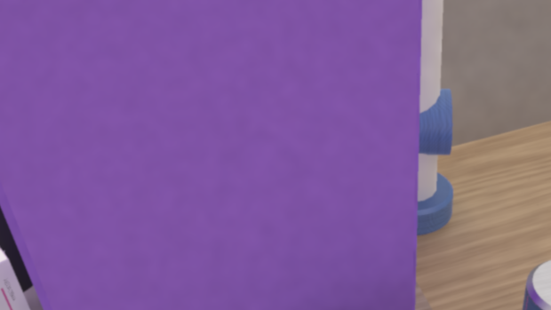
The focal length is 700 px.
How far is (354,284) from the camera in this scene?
567 millimetres

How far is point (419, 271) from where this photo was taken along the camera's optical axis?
703 millimetres

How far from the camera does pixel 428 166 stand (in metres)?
0.719

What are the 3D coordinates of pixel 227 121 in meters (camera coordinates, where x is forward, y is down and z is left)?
(0.441, -0.021, 0.030)

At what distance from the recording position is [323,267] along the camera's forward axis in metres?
0.542

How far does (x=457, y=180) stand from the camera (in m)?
0.821

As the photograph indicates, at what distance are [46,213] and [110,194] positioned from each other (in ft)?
0.128

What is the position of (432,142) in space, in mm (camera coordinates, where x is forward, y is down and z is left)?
(687, -12, -155)

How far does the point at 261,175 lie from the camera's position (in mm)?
473

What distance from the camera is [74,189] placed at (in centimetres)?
41.9

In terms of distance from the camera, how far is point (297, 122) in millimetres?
463

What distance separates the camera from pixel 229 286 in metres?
0.510

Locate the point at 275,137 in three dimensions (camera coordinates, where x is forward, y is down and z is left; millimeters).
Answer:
(462, -12, 0)
